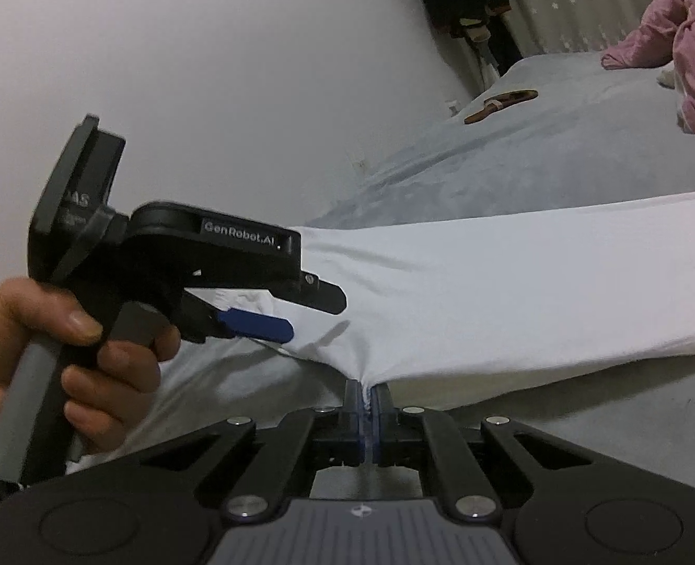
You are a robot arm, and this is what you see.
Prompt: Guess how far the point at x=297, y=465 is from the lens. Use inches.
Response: 2.8

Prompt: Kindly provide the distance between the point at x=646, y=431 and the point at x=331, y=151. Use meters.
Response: 1.414

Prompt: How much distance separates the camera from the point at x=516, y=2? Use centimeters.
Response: 165.8

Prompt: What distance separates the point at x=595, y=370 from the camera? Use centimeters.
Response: 14.3

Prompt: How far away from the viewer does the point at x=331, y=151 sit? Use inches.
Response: 55.3

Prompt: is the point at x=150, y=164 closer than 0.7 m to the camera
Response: No

